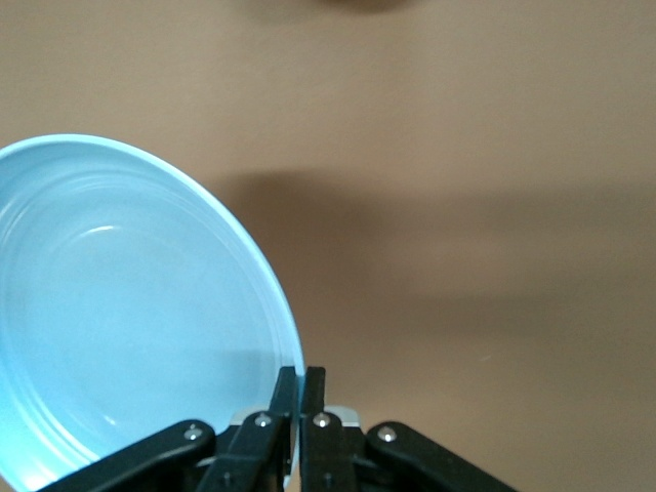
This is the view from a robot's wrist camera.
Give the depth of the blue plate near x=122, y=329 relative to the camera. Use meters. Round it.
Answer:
About 0.19 m.
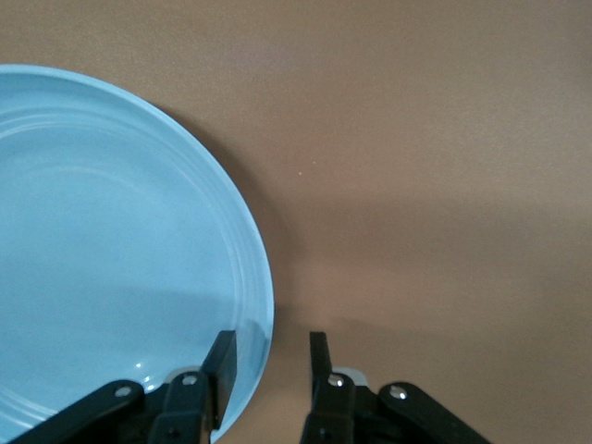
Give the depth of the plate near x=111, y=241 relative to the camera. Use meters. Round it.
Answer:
About 0.17 m.
